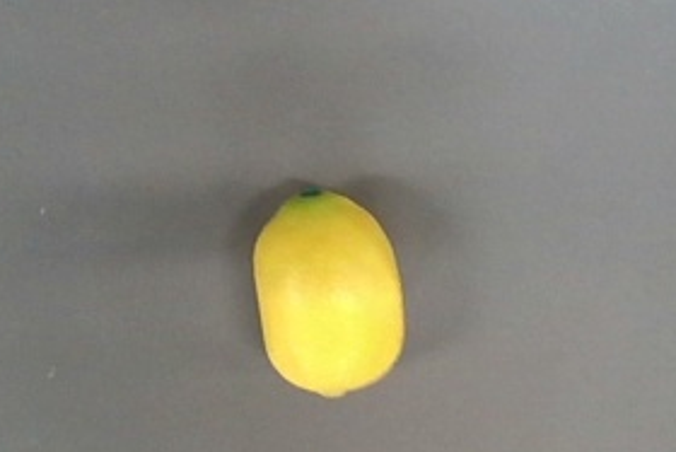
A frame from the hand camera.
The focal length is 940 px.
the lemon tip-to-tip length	86mm
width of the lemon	57mm
